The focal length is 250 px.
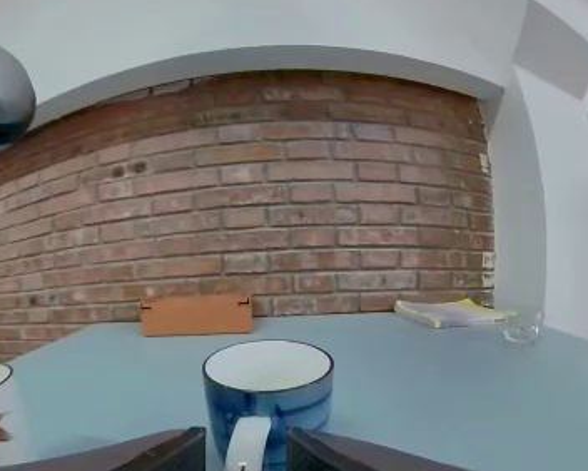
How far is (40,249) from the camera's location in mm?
564

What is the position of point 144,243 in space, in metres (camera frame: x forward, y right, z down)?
(0.612, -0.398, 0.003)

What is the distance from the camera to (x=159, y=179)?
0.64 m

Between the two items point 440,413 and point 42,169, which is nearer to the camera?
point 440,413

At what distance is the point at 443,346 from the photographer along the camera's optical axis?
39.3 cm

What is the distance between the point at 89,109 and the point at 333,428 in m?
0.99

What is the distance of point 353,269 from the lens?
2.209 ft

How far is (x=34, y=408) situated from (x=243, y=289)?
1.692 ft

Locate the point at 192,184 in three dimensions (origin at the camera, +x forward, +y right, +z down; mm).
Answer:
(647, -258, -144)

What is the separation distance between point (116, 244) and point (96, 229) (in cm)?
8.4

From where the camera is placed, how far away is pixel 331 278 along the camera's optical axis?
664 mm

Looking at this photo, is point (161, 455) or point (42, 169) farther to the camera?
point (42, 169)

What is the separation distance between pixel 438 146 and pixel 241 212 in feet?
1.99

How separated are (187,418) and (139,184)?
0.64 meters

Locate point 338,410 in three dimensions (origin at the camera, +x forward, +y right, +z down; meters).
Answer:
(0.216, 0.052, 0.169)

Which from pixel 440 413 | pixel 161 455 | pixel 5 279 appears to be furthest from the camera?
pixel 5 279

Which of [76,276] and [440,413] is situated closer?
[440,413]

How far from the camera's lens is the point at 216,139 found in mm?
667

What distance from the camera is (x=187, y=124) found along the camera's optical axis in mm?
663

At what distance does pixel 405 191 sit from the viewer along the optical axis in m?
0.71

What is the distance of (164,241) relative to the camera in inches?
24.42

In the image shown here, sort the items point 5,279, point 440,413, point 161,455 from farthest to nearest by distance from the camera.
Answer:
point 5,279, point 440,413, point 161,455

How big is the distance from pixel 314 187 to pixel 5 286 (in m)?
1.08
